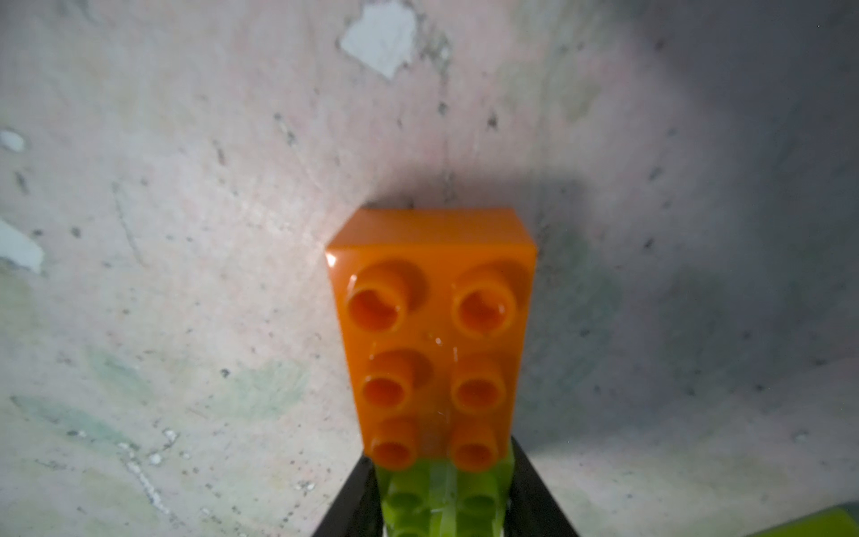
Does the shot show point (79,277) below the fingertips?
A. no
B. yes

A

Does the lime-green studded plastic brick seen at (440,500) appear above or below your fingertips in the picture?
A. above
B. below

B

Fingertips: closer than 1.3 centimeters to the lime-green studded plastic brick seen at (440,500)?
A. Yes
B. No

B

